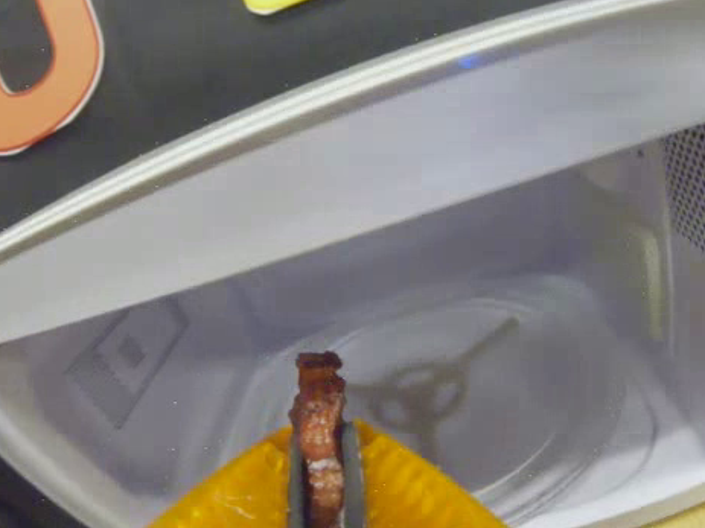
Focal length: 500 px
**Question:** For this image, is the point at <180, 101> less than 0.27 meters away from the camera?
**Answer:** no

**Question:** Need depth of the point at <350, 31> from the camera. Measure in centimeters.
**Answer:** 47.0 centimeters

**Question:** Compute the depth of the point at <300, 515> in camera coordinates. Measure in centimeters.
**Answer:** 8.9 centimeters

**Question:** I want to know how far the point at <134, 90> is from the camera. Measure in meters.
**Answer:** 0.501 meters

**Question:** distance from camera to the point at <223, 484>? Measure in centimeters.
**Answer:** 9.9 centimeters

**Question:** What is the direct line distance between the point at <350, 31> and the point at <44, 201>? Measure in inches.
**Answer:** 17.3 inches

